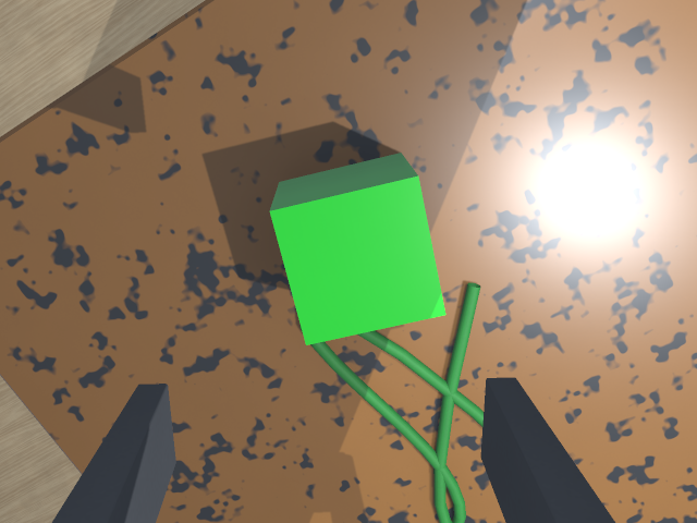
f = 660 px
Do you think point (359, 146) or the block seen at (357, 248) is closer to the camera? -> the block seen at (357, 248)
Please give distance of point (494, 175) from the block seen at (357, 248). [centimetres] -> approx. 7.6 centimetres
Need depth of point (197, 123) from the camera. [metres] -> approx. 0.252 metres
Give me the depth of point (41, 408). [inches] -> approx. 11.3 inches
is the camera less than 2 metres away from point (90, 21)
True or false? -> true
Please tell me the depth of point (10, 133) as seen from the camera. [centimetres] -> approx. 25.1 centimetres
